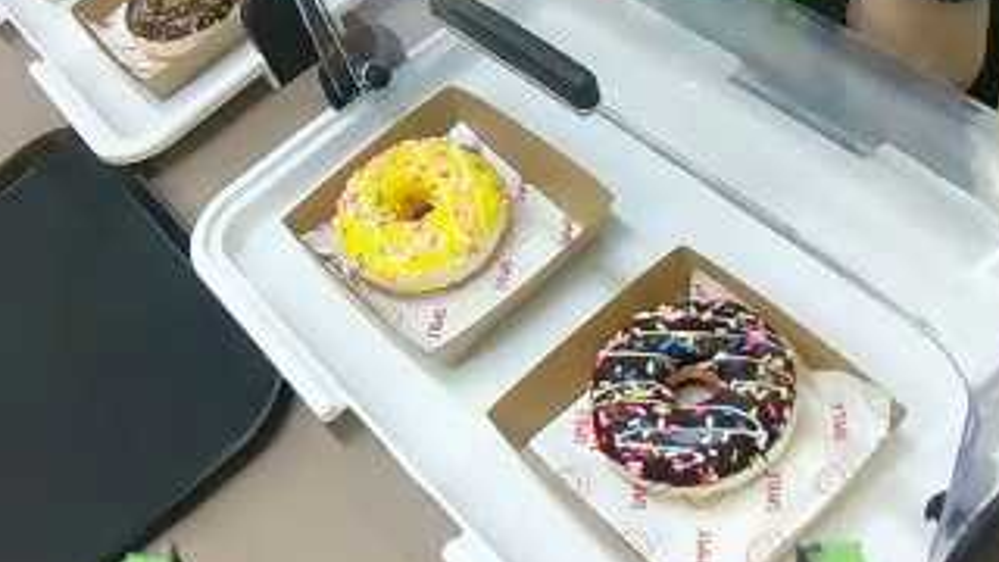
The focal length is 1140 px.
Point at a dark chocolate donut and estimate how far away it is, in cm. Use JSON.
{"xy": [666, 438], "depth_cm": 46.2}
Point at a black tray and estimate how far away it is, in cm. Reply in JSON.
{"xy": [42, 376], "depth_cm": 66.2}
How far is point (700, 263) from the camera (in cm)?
51.2
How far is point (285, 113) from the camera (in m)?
0.73
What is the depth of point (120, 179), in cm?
74.5
